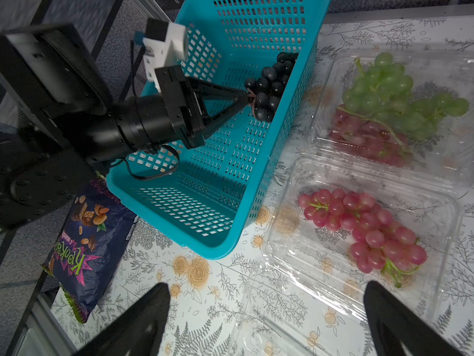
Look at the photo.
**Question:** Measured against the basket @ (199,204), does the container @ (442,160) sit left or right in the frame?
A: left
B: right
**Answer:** B: right

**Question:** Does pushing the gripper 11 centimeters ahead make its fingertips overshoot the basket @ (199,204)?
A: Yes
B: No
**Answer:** B: No

